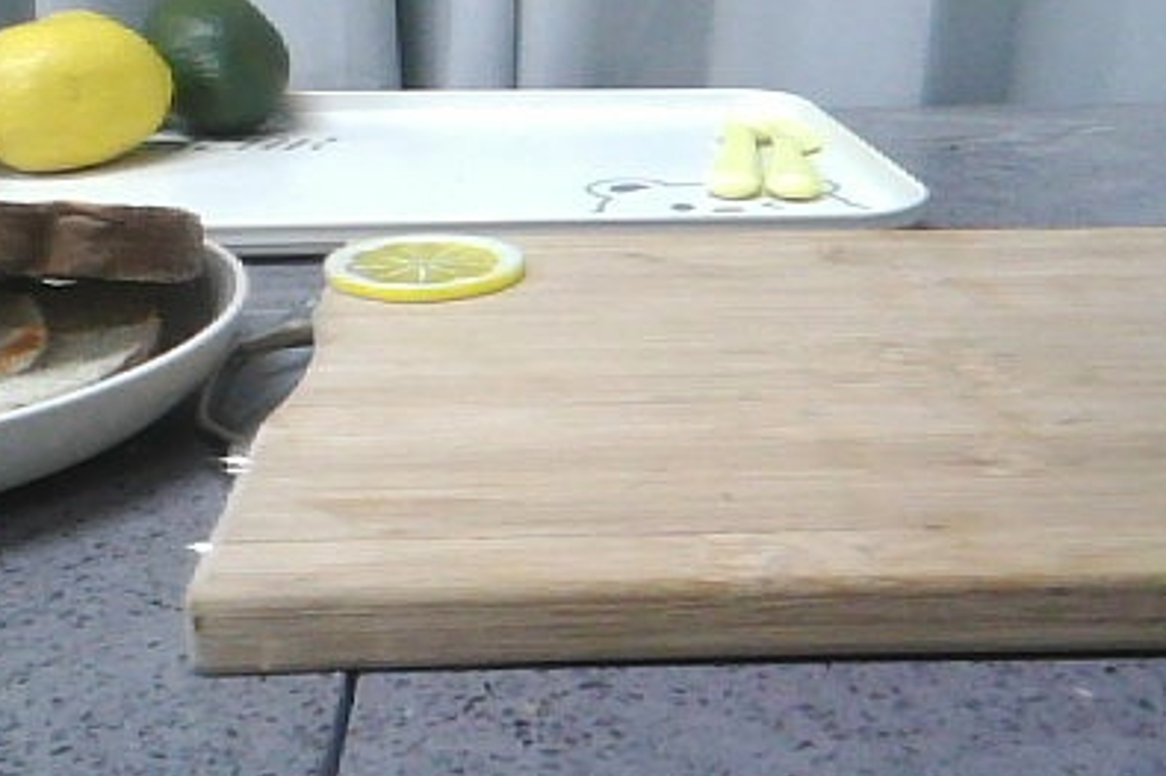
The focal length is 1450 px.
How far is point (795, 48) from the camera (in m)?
0.819
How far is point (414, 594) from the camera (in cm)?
25.5
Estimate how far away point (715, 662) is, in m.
0.260
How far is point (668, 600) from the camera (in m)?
0.255
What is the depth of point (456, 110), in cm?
73.1
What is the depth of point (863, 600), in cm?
25.5
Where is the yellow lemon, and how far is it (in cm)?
(51, 92), 58.5 cm
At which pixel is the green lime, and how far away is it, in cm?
(231, 63), 65.2 cm
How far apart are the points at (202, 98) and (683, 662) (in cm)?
48.4
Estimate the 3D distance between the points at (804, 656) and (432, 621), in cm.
6.6
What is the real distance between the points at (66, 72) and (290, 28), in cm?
20.2
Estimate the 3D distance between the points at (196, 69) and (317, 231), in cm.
20.2
